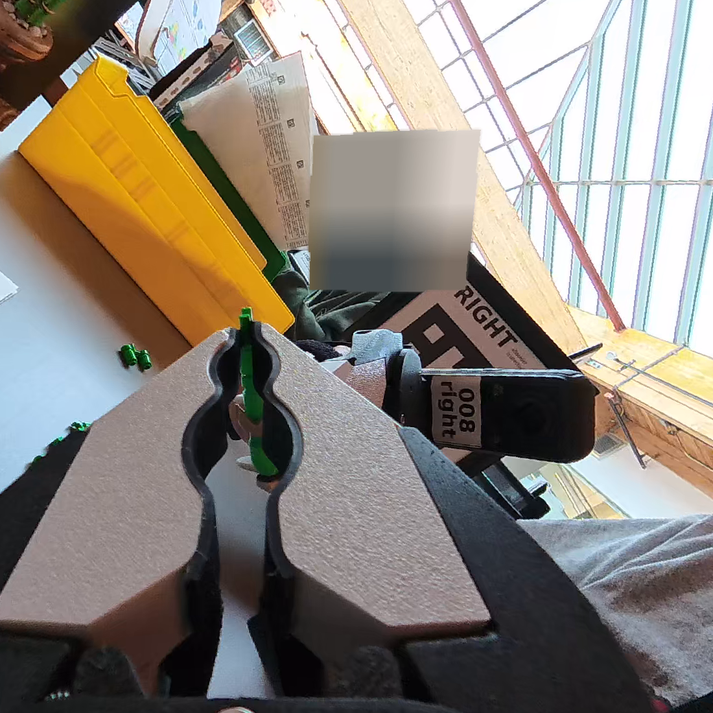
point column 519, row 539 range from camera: 8.0 cm
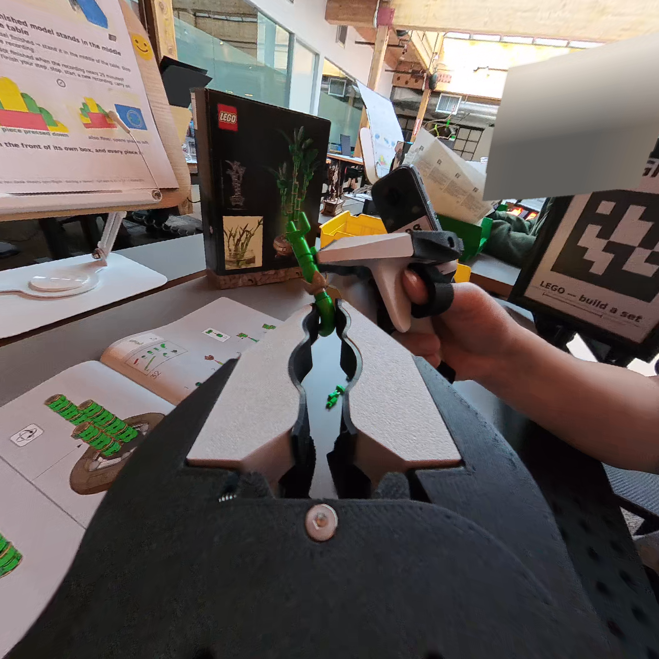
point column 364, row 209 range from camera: 107.9 cm
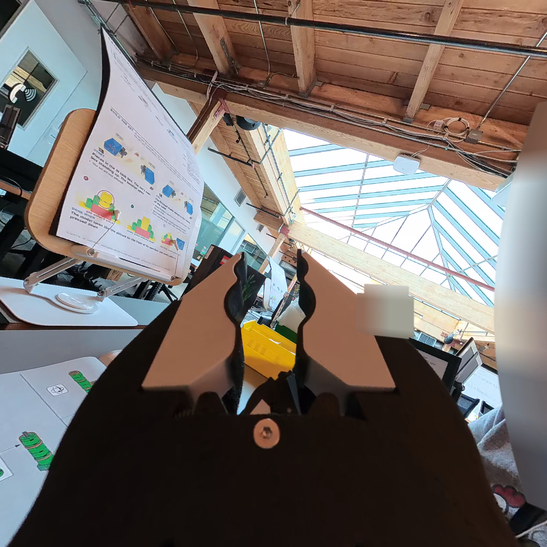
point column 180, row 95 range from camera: 357.3 cm
